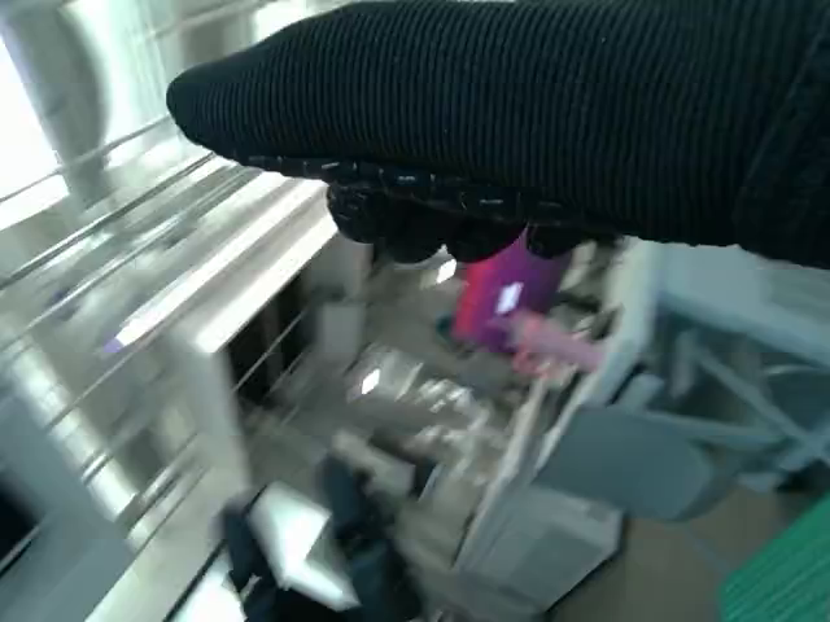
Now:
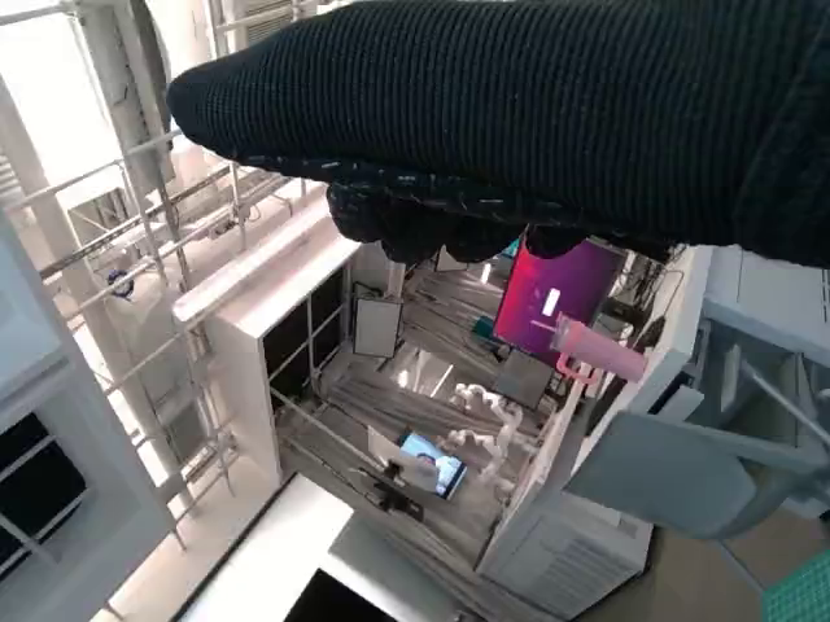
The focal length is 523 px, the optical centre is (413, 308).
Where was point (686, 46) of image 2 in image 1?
on the gripper
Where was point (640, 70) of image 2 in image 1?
on the gripper
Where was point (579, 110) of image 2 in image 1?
on the gripper
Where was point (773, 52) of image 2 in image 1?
on the gripper
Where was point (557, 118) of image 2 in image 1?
on the gripper
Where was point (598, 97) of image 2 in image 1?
on the gripper
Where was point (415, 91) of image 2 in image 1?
on the gripper
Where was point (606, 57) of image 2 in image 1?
on the gripper
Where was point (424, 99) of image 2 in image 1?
on the gripper
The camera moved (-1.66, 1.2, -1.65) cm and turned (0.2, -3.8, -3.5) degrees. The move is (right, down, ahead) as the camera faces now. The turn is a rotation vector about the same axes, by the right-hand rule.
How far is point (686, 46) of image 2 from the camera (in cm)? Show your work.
In image 1: it moves with the camera, so can't triangulate
Depth by eye ≈ 5.5 cm
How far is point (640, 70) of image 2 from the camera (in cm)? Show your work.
In image 1: it moves with the camera, so can't triangulate
Depth by eye ≈ 5.8 cm
